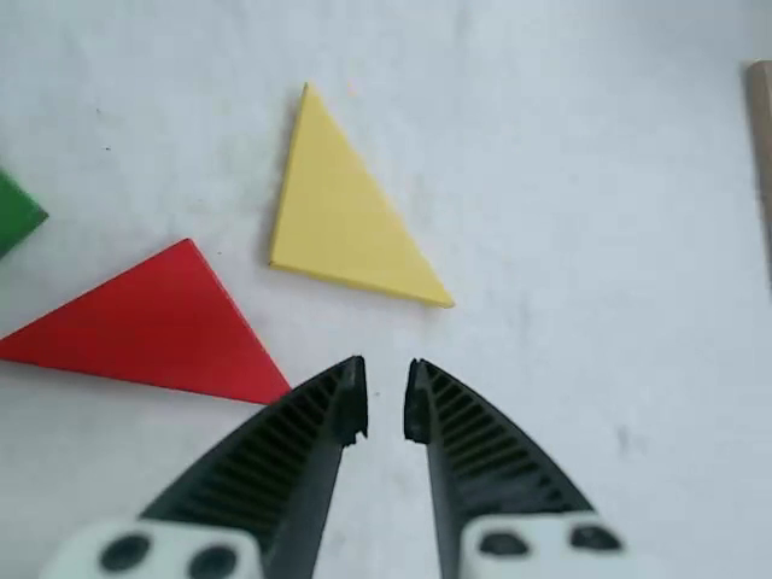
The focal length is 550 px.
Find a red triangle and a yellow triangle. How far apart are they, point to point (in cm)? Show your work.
Red triangle: pixel (157, 325), depth ≈ 17.0 cm
Yellow triangle: pixel (345, 216), depth ≈ 19.2 cm
Difference in the image plane ≈ 6.7 cm
Depth difference = 19.2 - 17.0 = 2.2 cm
Straight-line distance = √(difference in the image plane² + depth difference²) = √(6.7² + 2.2²) = 7.1 cm
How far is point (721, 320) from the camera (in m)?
0.257
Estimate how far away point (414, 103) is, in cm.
21.6
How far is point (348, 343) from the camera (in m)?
0.199
